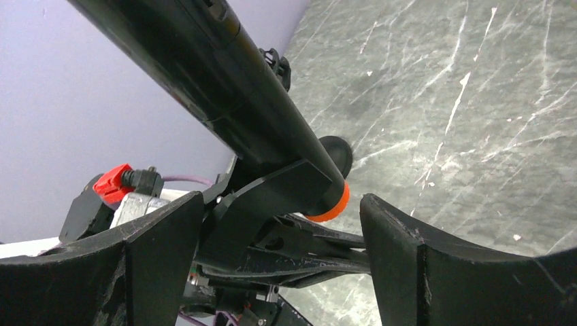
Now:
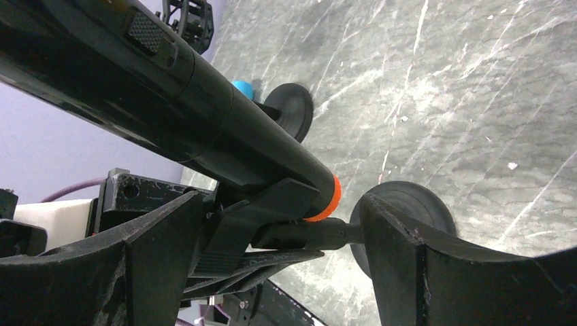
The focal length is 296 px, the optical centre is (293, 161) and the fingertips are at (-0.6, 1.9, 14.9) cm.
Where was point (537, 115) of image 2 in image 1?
[539, 201]
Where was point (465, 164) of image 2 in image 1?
[478, 230]
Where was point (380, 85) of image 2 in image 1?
[413, 153]
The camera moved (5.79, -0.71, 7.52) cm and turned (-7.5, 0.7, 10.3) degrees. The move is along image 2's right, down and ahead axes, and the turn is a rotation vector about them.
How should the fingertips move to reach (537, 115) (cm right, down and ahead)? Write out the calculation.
Match in image 1: (539, 201)
Lens distortion: small
Without the rotation = (539, 201) rotated by (7.5, -0.7, -10.3) degrees = (533, 118)
Parallax in x = 533 - 537 = -4 px, too small to triangulate
Estimated depth: about 24.2 cm
Right of the camera: about 20.2 cm
Down from the camera: about -3.9 cm
Offset = (right, down, depth) - fingertips = (20.2, -3.9, 24.2) - (-0.6, 1.9, 14.9) = (20.8, -5.8, 9.3) cm
Between the fingers? no
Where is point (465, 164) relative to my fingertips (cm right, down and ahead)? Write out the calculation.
Match in image 1: (478, 230)
Lens distortion: small, but there's too little parallax to triangulate reliably
Estimated depth: about 27.4 cm
Right of the camera = (x - centre x) * depth / focal length = (465 - 293) * 27.4 / 296 = 15.9 cm
Down from the camera = (y - centre y) * depth / focal length = (164 - 161) * 27.4 / 296 = 0.3 cm
Offset = (right, down, depth) - fingertips = (15.9, 0.3, 27.4) - (-0.6, 1.9, 14.9) = (16.5, -1.6, 12.5) cm
Between the fingers? no
